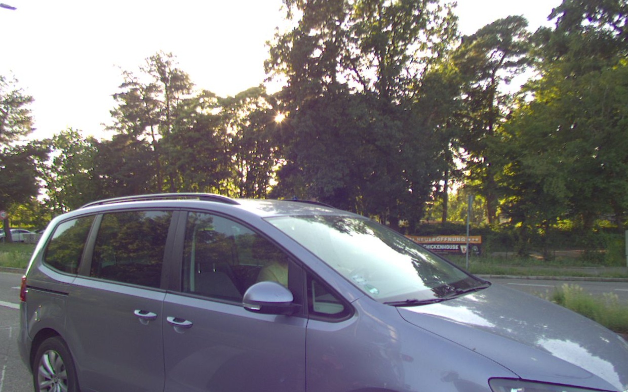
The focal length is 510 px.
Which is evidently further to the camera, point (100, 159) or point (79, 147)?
point (79, 147)

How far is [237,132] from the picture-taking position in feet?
196

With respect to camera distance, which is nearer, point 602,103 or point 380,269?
point 380,269

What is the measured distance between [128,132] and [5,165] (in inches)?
530

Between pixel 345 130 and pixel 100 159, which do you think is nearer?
pixel 345 130

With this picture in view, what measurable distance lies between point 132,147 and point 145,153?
299 cm

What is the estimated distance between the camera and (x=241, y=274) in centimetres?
394

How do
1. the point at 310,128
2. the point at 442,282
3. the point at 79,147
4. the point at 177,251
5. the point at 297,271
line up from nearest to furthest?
the point at 442,282 → the point at 177,251 → the point at 297,271 → the point at 310,128 → the point at 79,147

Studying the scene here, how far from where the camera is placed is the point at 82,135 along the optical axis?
243 feet

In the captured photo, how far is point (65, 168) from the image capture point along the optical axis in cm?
6952

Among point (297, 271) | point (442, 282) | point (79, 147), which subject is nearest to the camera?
point (442, 282)

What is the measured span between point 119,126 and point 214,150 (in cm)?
1737

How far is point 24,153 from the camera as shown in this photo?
45.0 m

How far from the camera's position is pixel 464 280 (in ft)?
11.4

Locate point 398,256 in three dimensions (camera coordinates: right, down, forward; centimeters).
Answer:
(62, 43, 375)

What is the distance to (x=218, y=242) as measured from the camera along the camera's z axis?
13.4 ft

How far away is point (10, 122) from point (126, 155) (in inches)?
522

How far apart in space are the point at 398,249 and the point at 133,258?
6.45ft

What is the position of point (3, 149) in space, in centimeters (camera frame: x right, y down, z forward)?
(-2976, -438, 4681)

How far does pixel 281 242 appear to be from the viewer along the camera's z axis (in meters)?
2.89

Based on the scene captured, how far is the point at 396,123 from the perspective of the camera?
2450 cm

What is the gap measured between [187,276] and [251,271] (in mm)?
533

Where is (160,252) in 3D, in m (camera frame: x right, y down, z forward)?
(-1.06, 0.38, 3.41)
